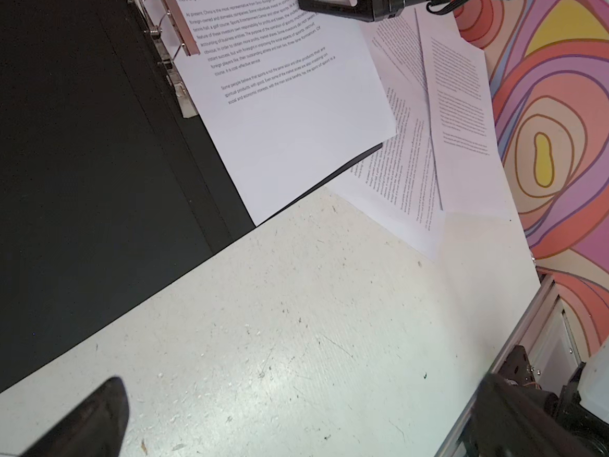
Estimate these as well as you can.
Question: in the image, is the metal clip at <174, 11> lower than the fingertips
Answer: no

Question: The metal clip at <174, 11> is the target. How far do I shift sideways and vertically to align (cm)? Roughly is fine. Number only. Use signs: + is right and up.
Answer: [-10, +9]

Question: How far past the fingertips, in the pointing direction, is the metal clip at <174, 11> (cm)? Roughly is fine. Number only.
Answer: 28

